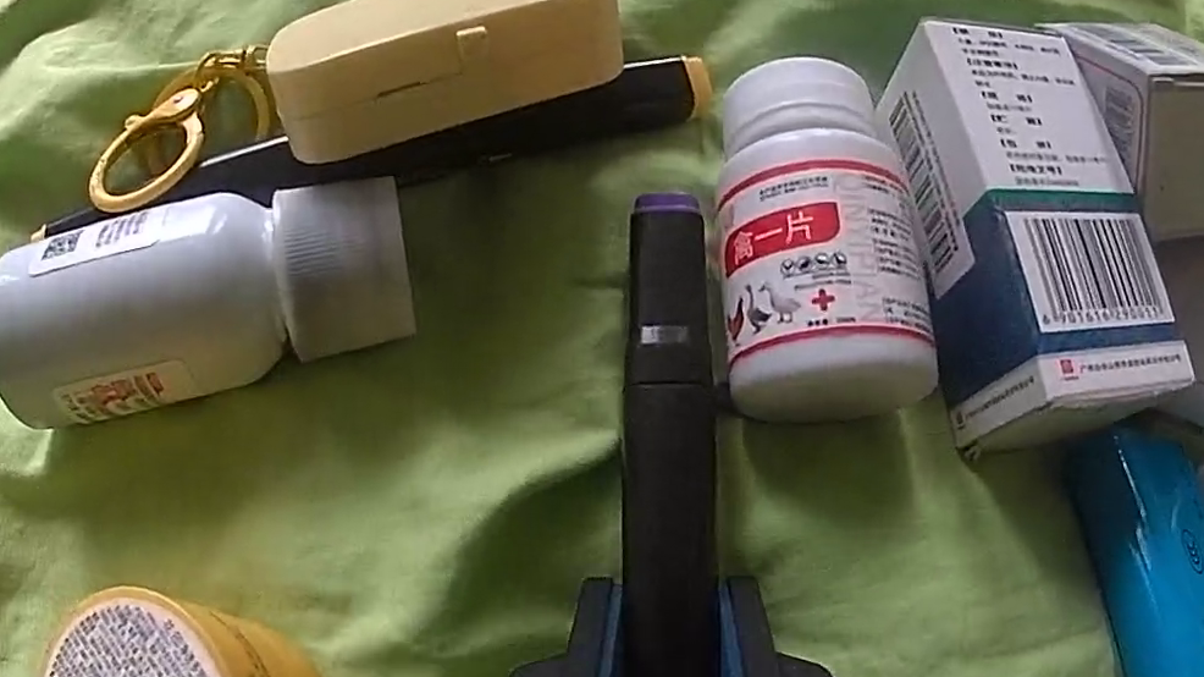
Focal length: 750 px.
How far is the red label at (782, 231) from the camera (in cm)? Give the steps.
Physical size: about 1.9 cm
Opposite edges: (724, 251), (839, 213)
Size in the image = sqrt((839 - 724)^2 + (251 - 213)^2) = 121 px
Distance from the camera = focal length * physical size / size in the image = 750 * 1.9 / 121 = 11.8 cm
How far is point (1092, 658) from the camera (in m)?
0.112
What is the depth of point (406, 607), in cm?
10.6
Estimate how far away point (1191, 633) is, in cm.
10.4
